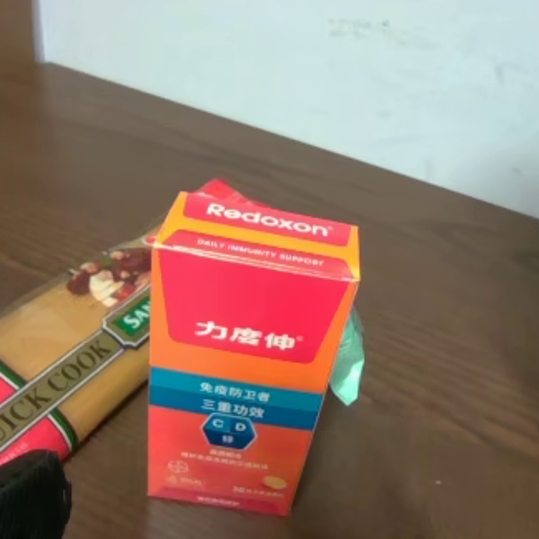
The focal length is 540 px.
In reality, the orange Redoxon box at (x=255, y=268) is 0.07 metres wide.
